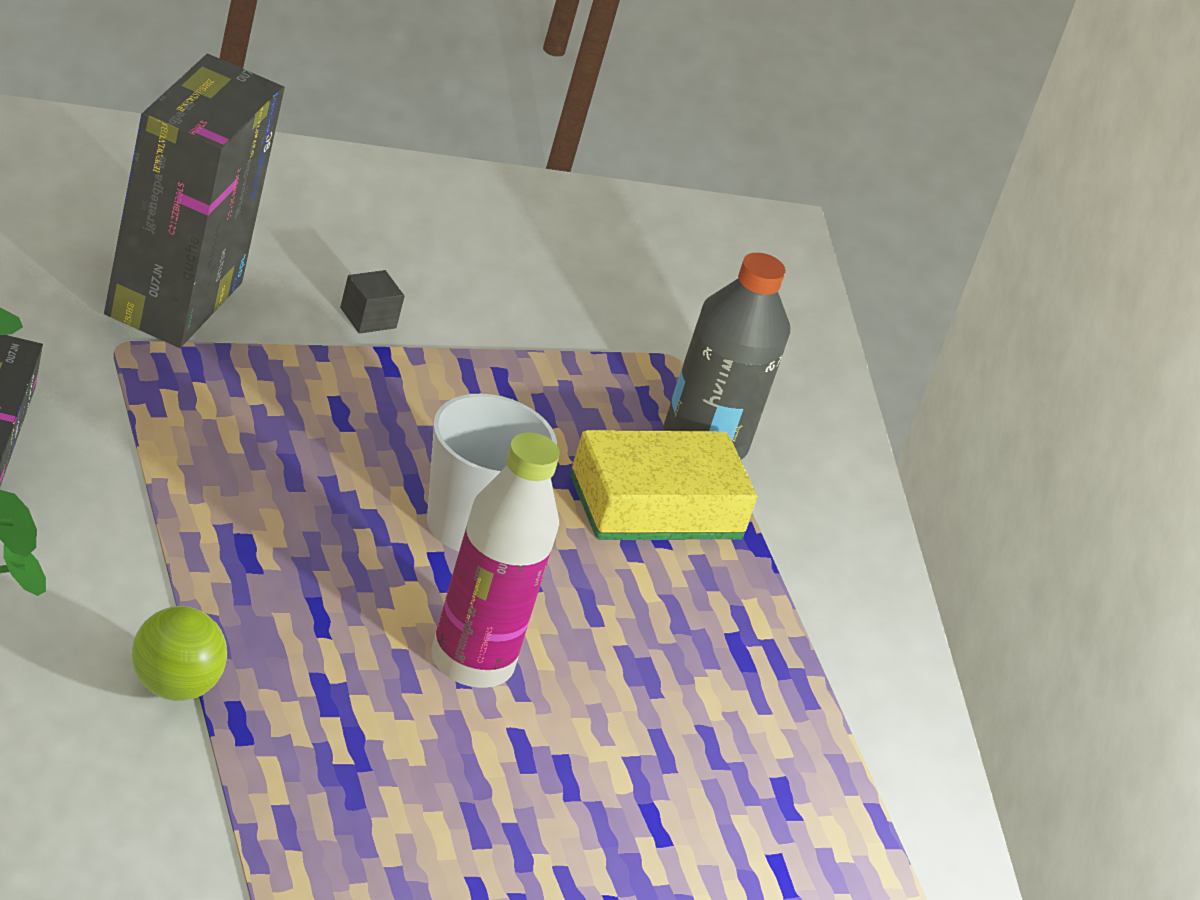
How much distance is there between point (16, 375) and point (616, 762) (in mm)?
466

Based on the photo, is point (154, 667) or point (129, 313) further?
point (129, 313)

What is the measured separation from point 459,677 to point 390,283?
0.38m

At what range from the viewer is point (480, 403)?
84.28 inches

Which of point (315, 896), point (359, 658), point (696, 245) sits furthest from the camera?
point (696, 245)

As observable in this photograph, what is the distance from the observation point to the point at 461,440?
215.0 cm

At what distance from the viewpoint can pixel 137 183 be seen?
2.17m

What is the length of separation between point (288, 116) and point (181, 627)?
188.1 cm

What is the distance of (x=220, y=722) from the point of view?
196.0cm

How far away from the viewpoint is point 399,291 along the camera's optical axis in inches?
90.40

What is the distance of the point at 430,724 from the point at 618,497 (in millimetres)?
238

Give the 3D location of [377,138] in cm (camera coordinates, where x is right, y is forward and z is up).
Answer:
(-25.6, 375.5, 35.9)

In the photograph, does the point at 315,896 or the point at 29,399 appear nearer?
the point at 315,896

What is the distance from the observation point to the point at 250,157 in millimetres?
2198

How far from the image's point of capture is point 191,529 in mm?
2089

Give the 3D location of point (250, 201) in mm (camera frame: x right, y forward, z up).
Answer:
(-240, 2241, 171)

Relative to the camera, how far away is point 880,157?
3993 millimetres
